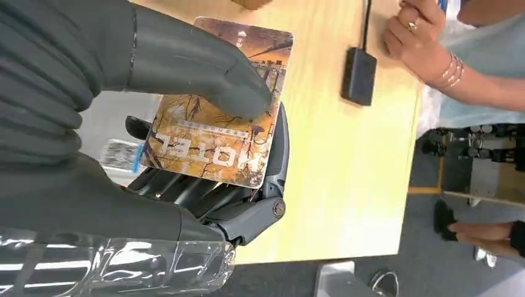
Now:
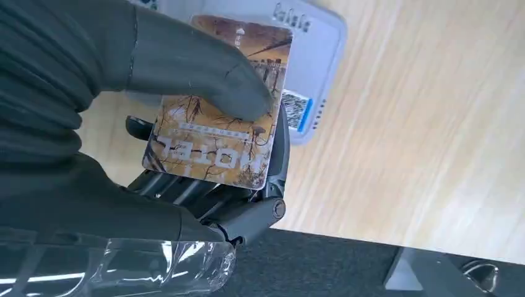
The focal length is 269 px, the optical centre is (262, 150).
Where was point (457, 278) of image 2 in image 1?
[367, 294]
